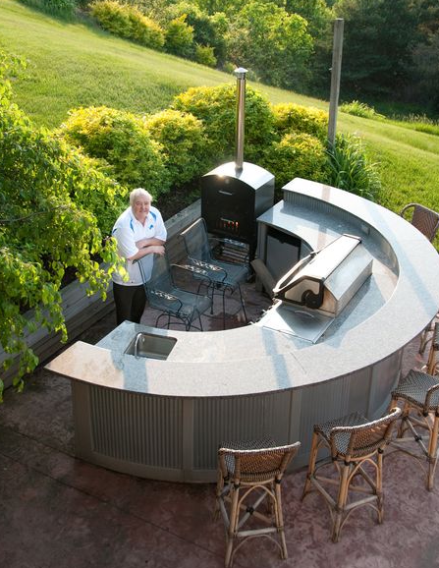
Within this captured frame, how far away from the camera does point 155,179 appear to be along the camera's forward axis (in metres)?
10.1

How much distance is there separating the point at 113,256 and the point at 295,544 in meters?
2.67

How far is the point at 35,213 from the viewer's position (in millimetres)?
5014

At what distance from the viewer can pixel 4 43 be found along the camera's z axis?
1537 centimetres

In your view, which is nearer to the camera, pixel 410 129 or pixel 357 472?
pixel 357 472

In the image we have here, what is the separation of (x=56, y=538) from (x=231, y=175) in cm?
507

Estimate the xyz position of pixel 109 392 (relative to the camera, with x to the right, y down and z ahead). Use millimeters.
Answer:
(-913, 900, 6018)

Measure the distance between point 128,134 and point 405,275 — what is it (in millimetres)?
4454

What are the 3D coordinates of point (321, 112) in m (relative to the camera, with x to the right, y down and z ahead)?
(1.73, -2.91, 12.25)

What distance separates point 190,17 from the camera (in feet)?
91.4

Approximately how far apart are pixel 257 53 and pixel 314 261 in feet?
90.2

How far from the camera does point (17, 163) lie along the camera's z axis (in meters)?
5.14

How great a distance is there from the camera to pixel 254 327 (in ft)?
22.0

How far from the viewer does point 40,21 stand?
1982cm

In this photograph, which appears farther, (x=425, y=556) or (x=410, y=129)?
(x=410, y=129)

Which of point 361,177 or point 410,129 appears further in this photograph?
point 410,129

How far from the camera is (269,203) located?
31.1 feet

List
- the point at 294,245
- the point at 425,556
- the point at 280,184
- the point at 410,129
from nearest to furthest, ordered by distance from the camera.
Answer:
the point at 425,556 → the point at 294,245 → the point at 280,184 → the point at 410,129

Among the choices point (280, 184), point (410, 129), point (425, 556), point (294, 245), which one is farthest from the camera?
point (410, 129)

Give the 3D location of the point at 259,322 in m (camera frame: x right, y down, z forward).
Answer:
(0.38, 0.36, 6.77)

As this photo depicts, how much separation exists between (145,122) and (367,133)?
6.98 metres

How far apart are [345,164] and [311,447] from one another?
658 cm

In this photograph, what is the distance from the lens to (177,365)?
19.7 ft
